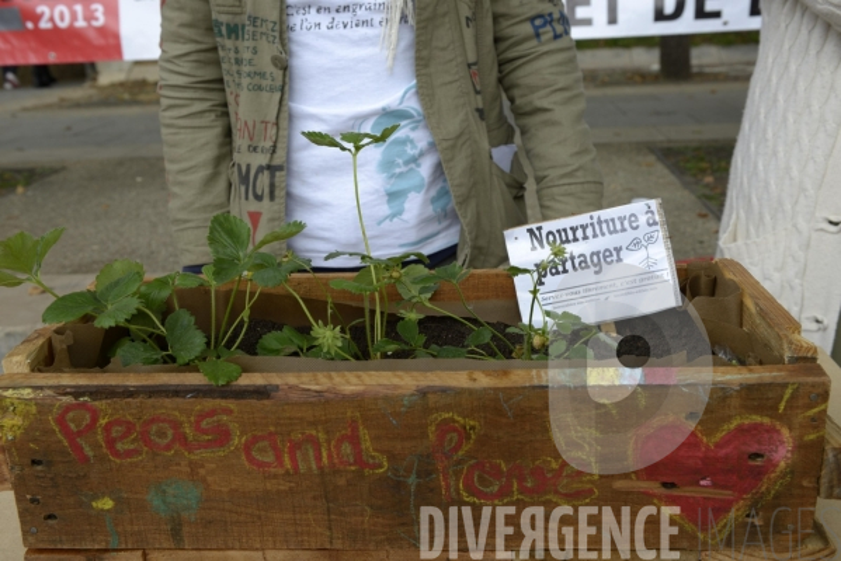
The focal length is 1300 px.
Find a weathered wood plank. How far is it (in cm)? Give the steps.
Pixel: (768, 316)
Endpoints: (720, 260), (806, 361)
Span in the image = √((806 − 720)² + (361 − 260)²) = 133 px
Real span ≈ 13.4 cm
Distance = focal length × real span / span in the image = 1300 × 13.4 / 133 = 131.0 cm
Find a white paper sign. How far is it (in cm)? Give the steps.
Pixel: (597, 264)
Endpoints: (511, 264), (673, 258)
Span in the image = √((673 − 511)² + (264 − 258)²) = 162 px
Real span ≈ 17.5 cm
Distance = focal length × real span / span in the image = 1300 × 17.5 / 162 = 140.4 cm
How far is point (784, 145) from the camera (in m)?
1.840
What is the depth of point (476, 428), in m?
1.210
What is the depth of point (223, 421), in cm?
122.1
